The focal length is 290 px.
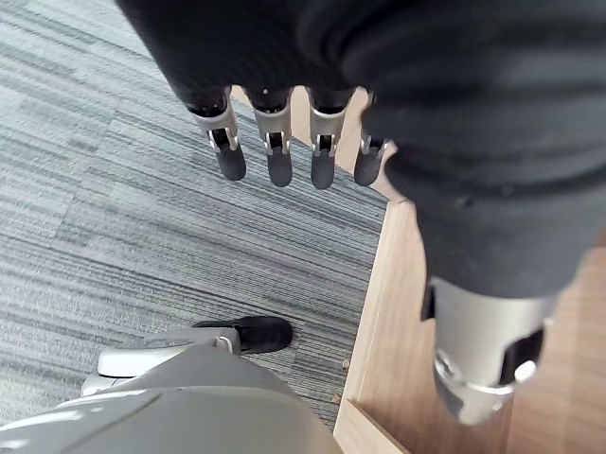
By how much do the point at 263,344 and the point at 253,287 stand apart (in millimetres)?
112

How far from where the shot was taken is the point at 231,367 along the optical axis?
17.5cm

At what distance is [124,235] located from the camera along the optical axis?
20.44 inches

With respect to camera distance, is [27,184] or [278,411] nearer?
[278,411]

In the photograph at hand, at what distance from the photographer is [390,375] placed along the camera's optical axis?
1.798 feet

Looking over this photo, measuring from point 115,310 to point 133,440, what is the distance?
49.6 centimetres

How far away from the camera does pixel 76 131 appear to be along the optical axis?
0.524 meters

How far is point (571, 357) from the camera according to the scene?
536mm

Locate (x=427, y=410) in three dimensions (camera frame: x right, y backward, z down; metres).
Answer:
(0.224, -0.555, 0.339)

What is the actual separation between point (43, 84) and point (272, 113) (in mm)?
650

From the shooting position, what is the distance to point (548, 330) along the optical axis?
588 millimetres

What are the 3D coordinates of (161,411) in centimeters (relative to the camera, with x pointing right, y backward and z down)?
(-5.8, -11.1, 6.9)

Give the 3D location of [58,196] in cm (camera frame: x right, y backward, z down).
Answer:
(-44.1, -50.0, -6.7)

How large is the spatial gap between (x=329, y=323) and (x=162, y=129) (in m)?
0.518

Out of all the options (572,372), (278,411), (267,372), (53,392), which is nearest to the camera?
(278,411)

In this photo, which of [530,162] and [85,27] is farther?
[85,27]

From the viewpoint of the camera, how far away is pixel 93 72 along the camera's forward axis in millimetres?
548

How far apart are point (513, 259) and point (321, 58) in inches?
1.85

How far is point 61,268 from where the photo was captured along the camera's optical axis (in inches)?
19.06

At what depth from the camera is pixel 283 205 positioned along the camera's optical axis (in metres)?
0.614

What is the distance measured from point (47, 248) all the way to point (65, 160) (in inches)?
6.24

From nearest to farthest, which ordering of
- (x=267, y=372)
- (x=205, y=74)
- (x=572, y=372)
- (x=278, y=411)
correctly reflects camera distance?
(x=205, y=74), (x=278, y=411), (x=267, y=372), (x=572, y=372)
